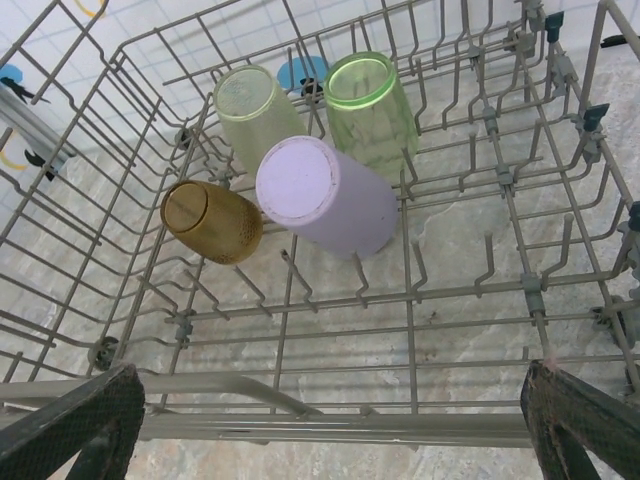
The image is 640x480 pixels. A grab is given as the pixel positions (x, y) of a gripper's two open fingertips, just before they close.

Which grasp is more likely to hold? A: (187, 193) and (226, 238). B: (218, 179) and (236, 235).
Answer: A

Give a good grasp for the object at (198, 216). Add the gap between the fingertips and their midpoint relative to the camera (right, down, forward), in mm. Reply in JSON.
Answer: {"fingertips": [[165, 245], [242, 190]], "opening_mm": 86, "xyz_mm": [-108, -21, 355]}

